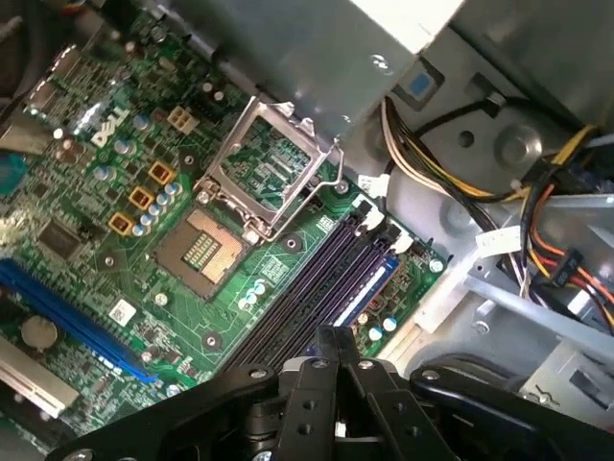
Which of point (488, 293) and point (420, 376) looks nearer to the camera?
point (420, 376)

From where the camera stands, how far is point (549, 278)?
0.199m

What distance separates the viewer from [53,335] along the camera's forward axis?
21.4 cm

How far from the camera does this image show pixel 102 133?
21.1 cm

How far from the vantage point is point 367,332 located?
8.70 inches

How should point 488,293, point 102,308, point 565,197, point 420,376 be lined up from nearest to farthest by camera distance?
point 420,376, point 565,197, point 488,293, point 102,308

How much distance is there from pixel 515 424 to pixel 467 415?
0.013 metres

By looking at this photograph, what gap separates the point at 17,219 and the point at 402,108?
0.231 m

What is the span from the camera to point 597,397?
0.611 ft

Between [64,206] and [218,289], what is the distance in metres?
0.099

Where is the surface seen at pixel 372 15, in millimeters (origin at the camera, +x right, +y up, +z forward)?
(13, 43, 74)

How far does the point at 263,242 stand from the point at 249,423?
0.122 metres

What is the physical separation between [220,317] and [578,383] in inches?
7.52

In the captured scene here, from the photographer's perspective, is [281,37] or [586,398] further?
[586,398]

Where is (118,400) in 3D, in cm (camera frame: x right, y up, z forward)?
(-11.3, -9.9, 22.5)

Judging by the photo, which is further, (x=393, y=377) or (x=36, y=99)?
(x=36, y=99)

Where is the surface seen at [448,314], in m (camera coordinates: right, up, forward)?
(0.086, -0.048, 0.230)

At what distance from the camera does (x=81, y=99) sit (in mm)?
209

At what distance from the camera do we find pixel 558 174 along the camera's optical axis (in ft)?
0.541

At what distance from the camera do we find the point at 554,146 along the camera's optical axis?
0.747 feet

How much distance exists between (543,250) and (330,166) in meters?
0.122

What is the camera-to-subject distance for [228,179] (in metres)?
0.207

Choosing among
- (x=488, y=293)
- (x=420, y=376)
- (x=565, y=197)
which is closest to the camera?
(x=420, y=376)
